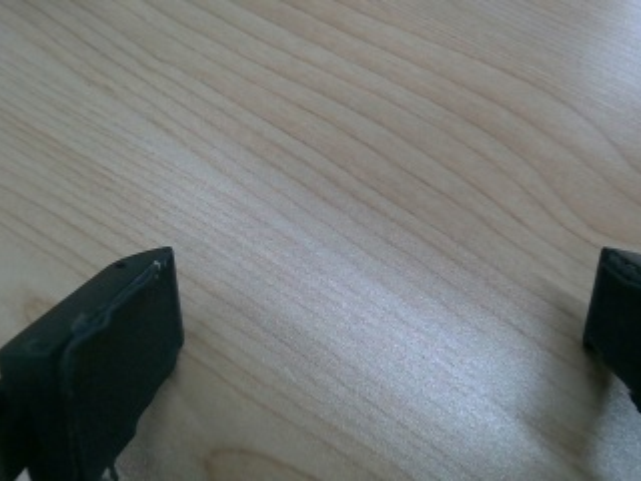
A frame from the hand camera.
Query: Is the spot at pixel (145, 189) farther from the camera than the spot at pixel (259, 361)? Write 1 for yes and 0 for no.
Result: 1
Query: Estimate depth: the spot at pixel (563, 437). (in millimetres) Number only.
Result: 86
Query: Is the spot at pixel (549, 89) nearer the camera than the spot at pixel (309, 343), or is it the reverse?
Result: spot at pixel (309, 343)
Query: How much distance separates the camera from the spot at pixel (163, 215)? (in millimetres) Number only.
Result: 116
